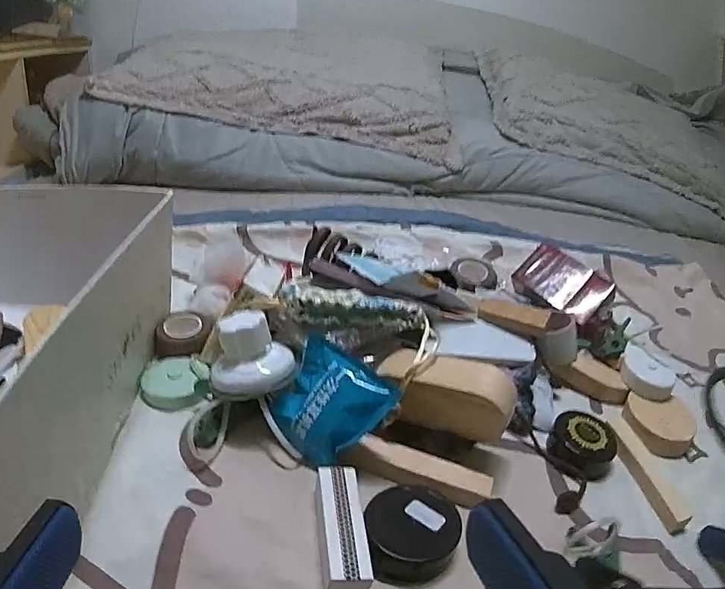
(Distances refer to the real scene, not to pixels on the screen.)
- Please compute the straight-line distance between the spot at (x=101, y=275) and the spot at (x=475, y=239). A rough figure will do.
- 412 mm
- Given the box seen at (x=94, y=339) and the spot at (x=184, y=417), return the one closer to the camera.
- The box seen at (x=94, y=339)
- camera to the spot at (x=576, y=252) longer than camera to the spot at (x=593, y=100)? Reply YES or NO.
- NO
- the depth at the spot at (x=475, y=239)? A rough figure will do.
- 515 mm
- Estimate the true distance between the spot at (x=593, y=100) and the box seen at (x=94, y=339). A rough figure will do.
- 1067 mm
